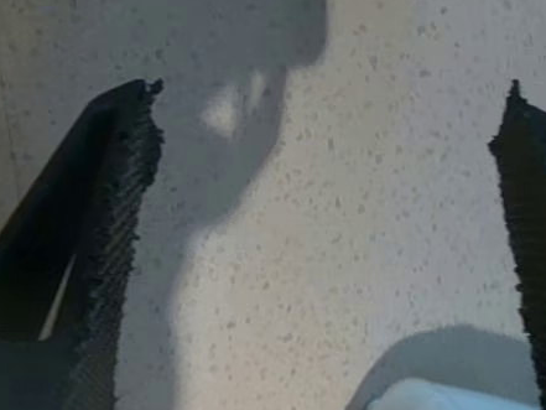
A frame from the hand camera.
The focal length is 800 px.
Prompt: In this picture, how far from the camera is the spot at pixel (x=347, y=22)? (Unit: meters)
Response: 0.309 m

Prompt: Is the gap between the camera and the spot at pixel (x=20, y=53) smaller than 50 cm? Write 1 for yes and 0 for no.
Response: 1

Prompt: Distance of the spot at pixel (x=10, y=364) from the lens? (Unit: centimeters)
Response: 7.7 cm

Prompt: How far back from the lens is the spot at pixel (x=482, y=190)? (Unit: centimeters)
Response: 37.1 cm

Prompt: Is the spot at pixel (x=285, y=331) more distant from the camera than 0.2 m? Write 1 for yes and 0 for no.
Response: 1

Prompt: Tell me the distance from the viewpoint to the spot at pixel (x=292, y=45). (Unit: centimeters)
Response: 30.2 cm

